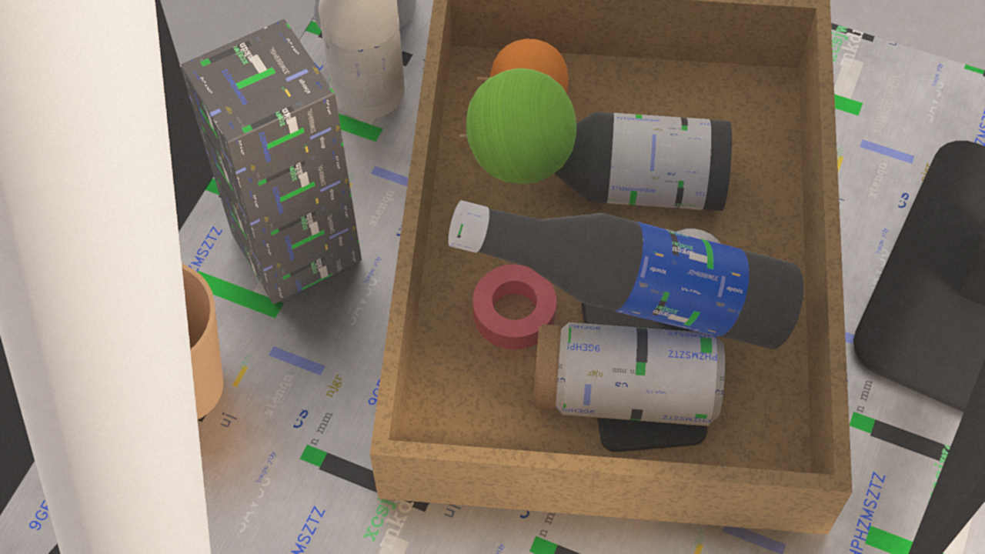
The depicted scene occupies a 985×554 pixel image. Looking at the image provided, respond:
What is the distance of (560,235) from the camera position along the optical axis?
894 mm

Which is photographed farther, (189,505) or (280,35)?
(280,35)

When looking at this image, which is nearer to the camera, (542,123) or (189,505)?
(189,505)

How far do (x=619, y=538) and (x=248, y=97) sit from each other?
0.373 m

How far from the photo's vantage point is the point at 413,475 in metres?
0.909

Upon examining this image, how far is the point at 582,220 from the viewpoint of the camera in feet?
2.962

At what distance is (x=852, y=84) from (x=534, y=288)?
0.326 meters

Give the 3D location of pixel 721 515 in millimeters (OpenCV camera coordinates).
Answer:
(150, 156, 923)

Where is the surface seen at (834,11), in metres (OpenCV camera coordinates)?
(0.556, -0.431, 2.294)

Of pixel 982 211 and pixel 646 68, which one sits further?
pixel 646 68

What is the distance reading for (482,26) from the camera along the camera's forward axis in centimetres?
111.8

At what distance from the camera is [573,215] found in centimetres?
105.9

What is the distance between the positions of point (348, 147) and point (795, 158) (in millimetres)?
345

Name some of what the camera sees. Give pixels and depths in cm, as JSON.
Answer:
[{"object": "box", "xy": [276, 158], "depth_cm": 88.9}]

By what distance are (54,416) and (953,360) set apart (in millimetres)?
667

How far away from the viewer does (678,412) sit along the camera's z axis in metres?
0.933

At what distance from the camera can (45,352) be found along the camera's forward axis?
0.501m

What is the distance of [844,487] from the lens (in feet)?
2.862
